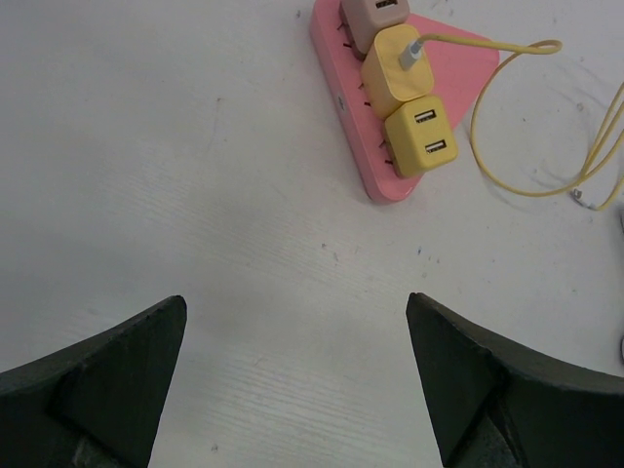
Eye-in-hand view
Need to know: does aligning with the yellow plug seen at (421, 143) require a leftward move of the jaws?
no

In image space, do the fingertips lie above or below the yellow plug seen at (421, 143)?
below

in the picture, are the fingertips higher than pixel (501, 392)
yes

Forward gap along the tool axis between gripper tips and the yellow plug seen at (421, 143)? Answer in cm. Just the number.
10.1

